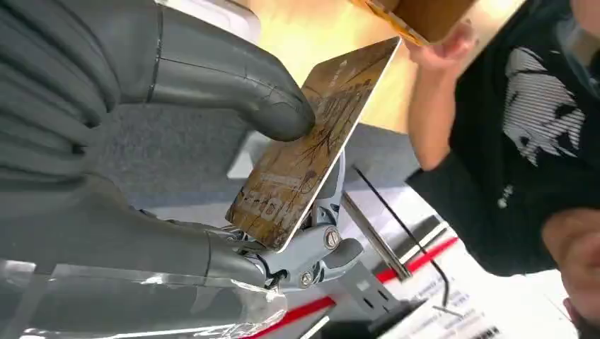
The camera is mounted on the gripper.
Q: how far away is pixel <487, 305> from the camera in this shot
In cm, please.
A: 428.2 cm
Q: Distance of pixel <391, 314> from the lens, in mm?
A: 1088 mm
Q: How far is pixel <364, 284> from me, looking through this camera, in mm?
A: 1168 mm
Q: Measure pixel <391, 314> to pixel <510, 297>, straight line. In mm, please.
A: 4141 mm
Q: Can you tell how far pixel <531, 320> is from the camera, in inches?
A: 156.9 in
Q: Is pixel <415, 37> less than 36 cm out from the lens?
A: Yep
